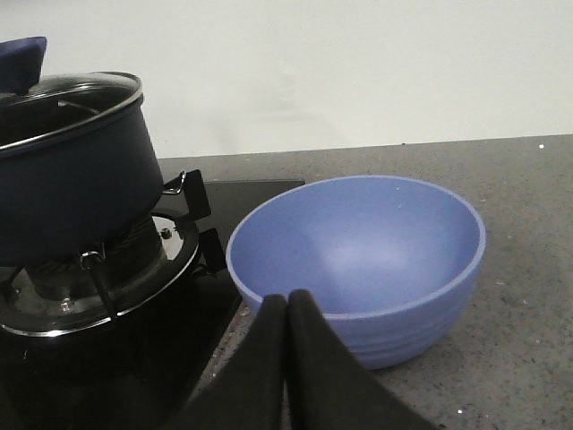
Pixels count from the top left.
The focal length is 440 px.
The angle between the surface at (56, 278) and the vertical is 4 degrees.
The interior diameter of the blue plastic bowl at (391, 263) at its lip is 14 cm.
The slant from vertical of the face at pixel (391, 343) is 15 degrees.
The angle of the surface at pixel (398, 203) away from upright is 18 degrees.
